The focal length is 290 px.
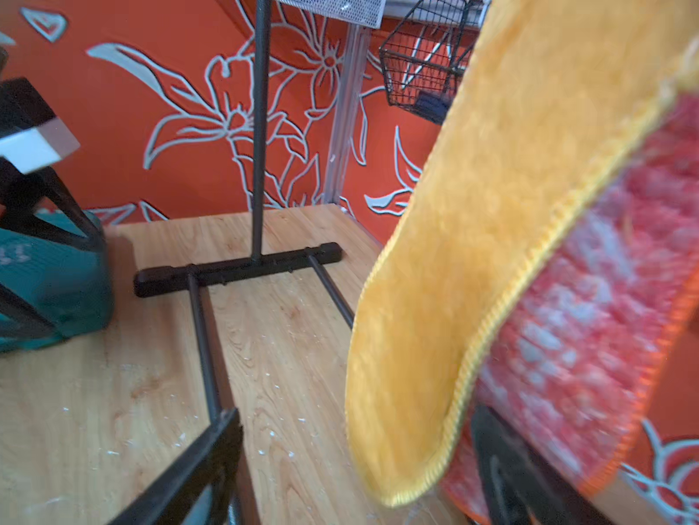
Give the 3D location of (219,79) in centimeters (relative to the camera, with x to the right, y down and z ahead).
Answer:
(-23.2, -30.5, 52.6)

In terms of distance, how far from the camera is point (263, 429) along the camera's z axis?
0.996ft

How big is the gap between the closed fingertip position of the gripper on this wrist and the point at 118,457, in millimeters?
286

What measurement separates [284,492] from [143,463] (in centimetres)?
12.5

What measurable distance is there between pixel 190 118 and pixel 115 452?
1.601 feet

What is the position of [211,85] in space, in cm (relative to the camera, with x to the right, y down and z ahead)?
(-24.6, -29.4, 52.6)

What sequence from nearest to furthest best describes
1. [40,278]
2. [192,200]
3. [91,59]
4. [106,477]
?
[106,477]
[40,278]
[91,59]
[192,200]

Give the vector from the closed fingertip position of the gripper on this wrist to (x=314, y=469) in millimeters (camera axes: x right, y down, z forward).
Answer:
(-36, 135, 188)

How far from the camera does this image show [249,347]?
14.81 inches

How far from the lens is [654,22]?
0.193ft

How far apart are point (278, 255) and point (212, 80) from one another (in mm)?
317

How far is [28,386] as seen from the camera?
293 millimetres

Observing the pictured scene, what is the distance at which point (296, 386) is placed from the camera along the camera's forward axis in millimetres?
347

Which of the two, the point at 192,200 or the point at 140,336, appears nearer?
the point at 140,336

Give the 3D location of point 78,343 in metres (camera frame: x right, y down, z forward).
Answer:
(-0.300, 0.083, 0.335)

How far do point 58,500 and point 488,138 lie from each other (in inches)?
14.60

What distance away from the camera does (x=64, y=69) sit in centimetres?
42.3

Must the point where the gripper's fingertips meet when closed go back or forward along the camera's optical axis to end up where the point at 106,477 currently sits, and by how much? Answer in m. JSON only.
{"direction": "forward", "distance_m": 0.156}

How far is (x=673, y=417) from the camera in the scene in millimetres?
320

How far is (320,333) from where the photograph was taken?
1.363ft

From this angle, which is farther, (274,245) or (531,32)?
(274,245)

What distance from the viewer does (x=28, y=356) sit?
0.314 m

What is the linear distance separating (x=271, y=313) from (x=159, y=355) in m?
0.138

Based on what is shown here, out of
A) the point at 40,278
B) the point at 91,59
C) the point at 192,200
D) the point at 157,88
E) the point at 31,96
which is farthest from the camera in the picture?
the point at 192,200

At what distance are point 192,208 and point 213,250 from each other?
0.567 ft

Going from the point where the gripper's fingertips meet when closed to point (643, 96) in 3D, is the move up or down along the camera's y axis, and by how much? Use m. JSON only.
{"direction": "up", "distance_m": 0.082}

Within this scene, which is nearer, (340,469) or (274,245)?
(340,469)
